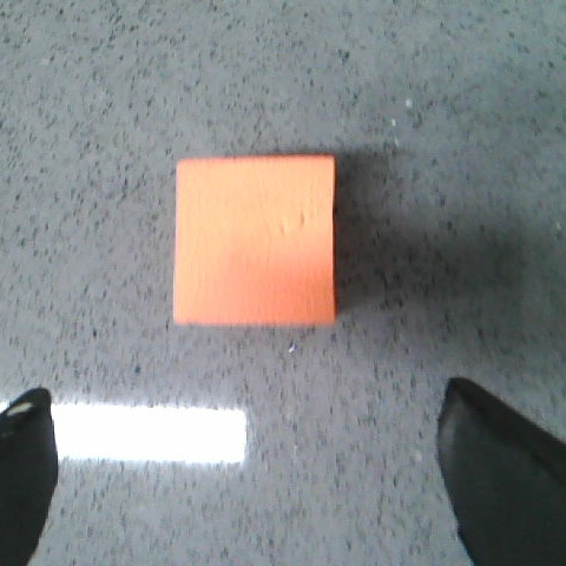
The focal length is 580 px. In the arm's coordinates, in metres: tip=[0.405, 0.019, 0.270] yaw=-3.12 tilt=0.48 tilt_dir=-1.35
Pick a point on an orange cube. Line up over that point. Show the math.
Orange cube: pixel (254, 258)
Going straight down, the gripper lands at: (293, 373)
Offset right in the picture ≈ -0.011 m
Offset up in the picture ≈ 0.046 m
Picture right, in the arm's axes = (cos(yaw), sin(yaw)) = (cos(-3.12), sin(-3.12)) = (-1.000, -0.022)
Picture up, in the arm's axes = (-sin(yaw), cos(yaw)) = (0.022, -1.000)
Move = offset right * picture right + offset up * picture up = -0.011 * (-1.000, -0.022) + 0.046 * (0.022, -1.000) = (0.012, -0.046) m
Goal = tip + move = (0.405, 0.019) + (0.012, -0.046) = (0.417, -0.027) m
Distance to move = sqrt(0.012^2 + (-0.046)^2) = 0.048 m
Lined up to begin with (within 0.02 m)? 0.048 >= 0.02, so no
